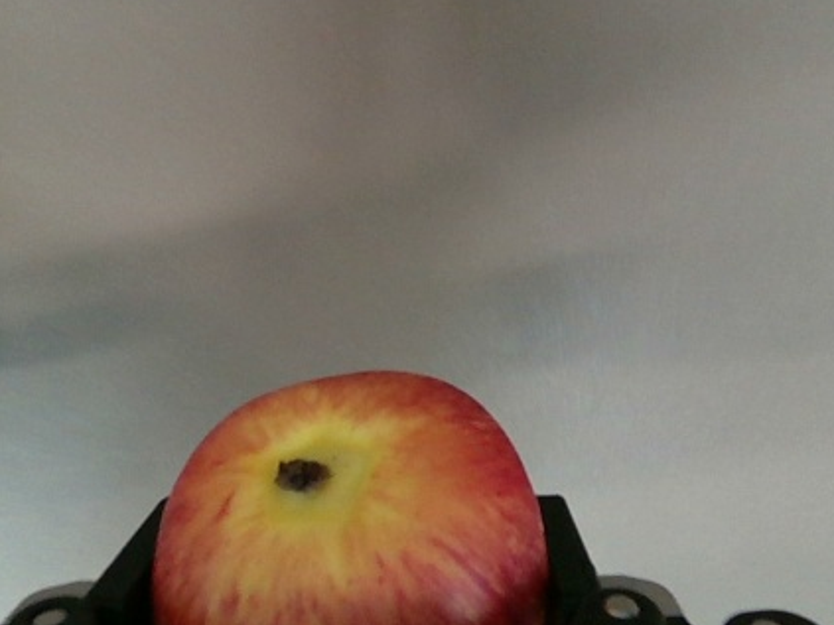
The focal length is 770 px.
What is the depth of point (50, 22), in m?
0.153
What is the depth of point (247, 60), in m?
0.161
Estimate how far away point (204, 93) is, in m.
0.165
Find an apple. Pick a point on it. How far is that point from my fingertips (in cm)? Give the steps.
Where the fingertips would meet: at (364, 528), depth: about 16.4 cm
Apple: at (351, 541), depth: about 10.3 cm
Forward = object depth - fingertip depth = 10.3 - 16.4 = -6.1 cm
Right of the fingertips: about 0.2 cm
Down from the fingertips: about -2.1 cm
Distance = sqrt(forward^2 + right^2 + down^2) = sqrt((-6.1)^2 + 0.2^2 + (-2.1)^2) = 6.5 cm
